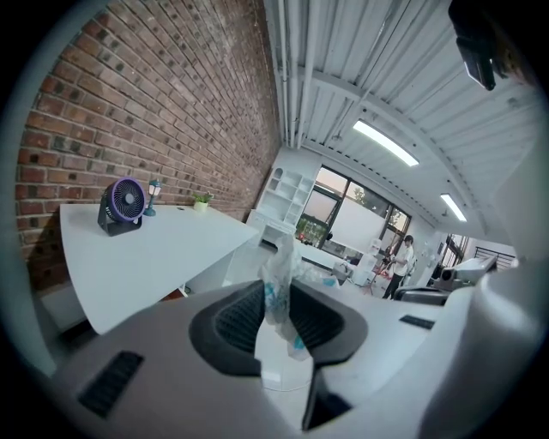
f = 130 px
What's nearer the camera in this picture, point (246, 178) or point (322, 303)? Point (322, 303).
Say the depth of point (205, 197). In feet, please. 3.2 ft.
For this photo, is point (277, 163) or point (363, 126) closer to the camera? Point (363, 126).
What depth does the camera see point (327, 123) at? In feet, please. 6.9 ft.
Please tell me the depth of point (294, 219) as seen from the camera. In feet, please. 9.5 ft.
